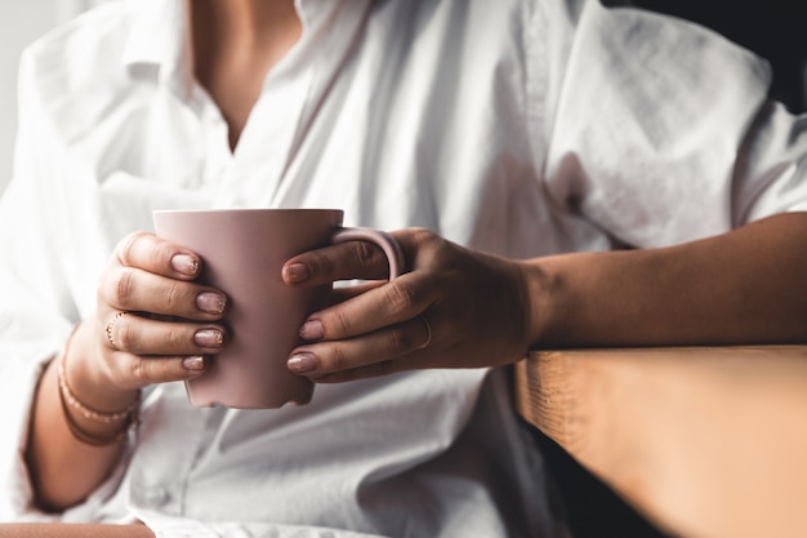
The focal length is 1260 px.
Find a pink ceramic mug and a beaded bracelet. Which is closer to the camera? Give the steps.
Pink ceramic mug: pixel (259, 294), depth ≈ 54.4 cm
Beaded bracelet: pixel (93, 413), depth ≈ 68.7 cm
Depths: 54.4 < 68.7
Closer to the camera: pink ceramic mug
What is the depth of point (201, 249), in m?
0.54
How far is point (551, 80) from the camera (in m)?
0.76
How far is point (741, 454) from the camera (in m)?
0.40
